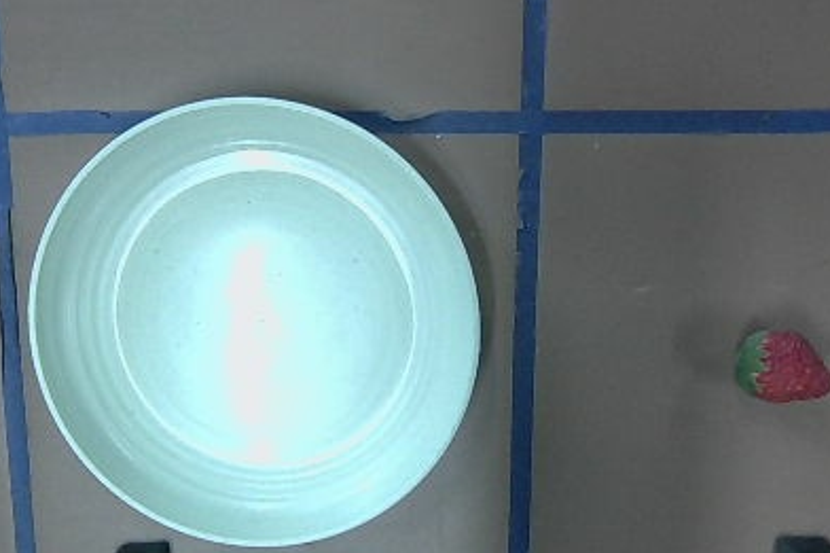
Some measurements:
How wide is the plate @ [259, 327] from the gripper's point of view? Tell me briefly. Probably around 19.6 centimetres.
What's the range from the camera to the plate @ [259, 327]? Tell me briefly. 44.4 centimetres.
